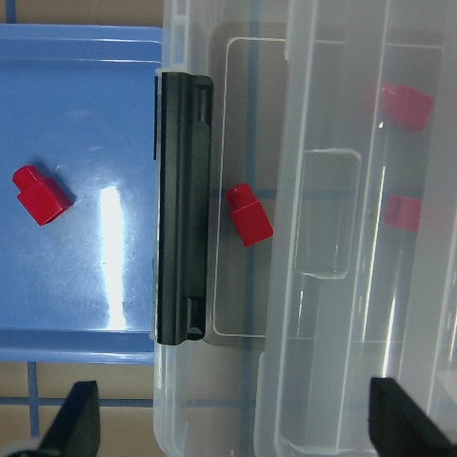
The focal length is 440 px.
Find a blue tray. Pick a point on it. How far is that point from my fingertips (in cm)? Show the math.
Where the fingertips would meet: at (231, 388), depth ~ 16.0 cm
Blue tray: at (53, 97), depth ~ 44.1 cm
Forward = object depth - fingertip depth = 44.1 - 16.0 = 28.1 cm
Right of the fingertips ~ -15.5 cm
Down from the fingertips ~ -19.0 cm
Straight-line distance = sqrt(forward**2 + right**2 + down**2) = sqrt(28.1**2 + (-15.5)**2 + (-19.0)**2) = 37.3 cm
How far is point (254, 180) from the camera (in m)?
0.452
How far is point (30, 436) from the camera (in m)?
0.505
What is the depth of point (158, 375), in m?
0.310
